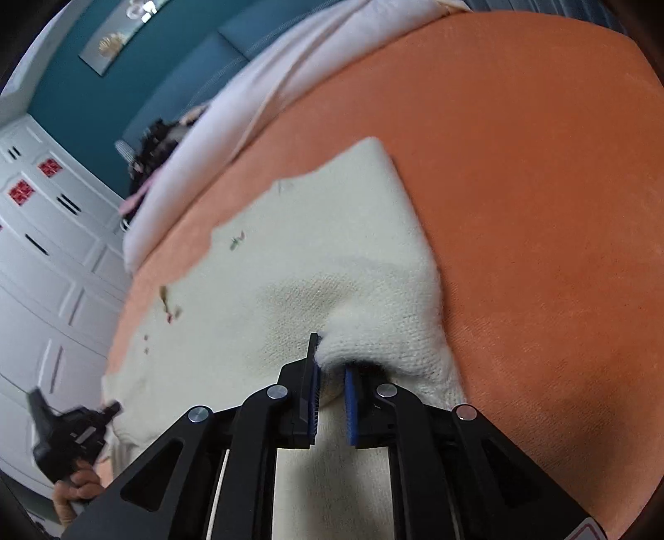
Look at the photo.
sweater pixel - x=311, y=249
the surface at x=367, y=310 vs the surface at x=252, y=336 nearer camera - the surface at x=367, y=310
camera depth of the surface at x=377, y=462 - 3.3 inches
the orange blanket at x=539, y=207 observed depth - 3.7 inches
